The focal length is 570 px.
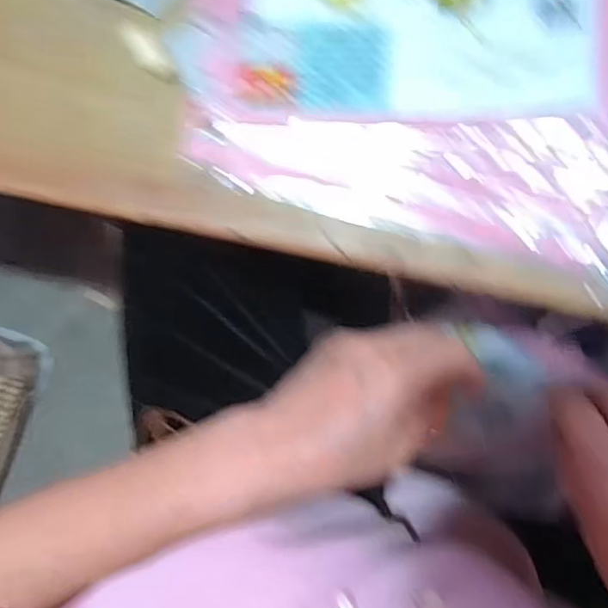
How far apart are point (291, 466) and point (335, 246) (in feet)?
0.395

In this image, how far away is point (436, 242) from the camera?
0.315 m

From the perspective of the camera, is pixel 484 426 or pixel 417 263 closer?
pixel 417 263

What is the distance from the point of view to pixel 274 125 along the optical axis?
0.327 metres

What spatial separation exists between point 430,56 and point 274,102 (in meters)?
0.093

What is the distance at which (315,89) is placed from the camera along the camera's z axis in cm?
32.3

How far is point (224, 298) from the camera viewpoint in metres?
0.466

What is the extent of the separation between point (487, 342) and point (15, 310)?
1069 millimetres

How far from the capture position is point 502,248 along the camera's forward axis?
1.012ft

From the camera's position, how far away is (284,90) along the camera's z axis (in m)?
0.326

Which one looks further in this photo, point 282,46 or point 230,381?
point 230,381

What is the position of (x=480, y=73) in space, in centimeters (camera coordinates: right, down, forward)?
(10.0, -13.1, 30.9)

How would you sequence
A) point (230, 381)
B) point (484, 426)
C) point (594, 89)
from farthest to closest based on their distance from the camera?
point (230, 381) > point (484, 426) > point (594, 89)

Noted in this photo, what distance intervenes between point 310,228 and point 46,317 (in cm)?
108.3

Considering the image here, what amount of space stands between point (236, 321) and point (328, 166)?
0.591 feet

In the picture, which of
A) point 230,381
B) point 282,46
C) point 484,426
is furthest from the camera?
point 230,381

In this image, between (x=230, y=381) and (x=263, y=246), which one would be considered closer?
(x=263, y=246)

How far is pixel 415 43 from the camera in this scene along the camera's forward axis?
1.039ft

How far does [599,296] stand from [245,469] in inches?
8.18

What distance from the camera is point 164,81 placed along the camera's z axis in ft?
1.092

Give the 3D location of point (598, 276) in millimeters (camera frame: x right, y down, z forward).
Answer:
(157, -15, 297)

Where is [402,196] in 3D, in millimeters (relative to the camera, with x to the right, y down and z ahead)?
(56, -62, 317)

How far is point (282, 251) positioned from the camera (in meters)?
0.330
